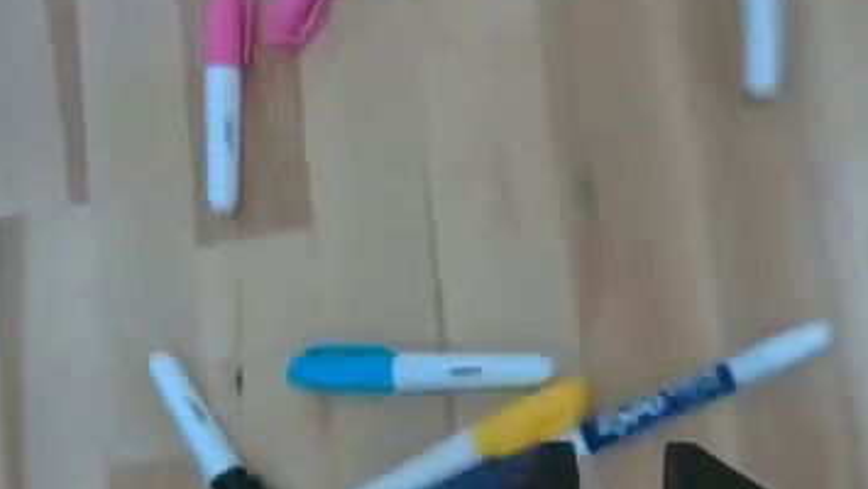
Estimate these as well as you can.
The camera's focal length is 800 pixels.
> Is the blue marker at (331, 367) to the gripper's left or to its right?
left
> How much more forward travel do the fingers need to be level with the blue marker at (331, 367)? Roughly is fine. Say it as you would aloud.
fourteen centimetres
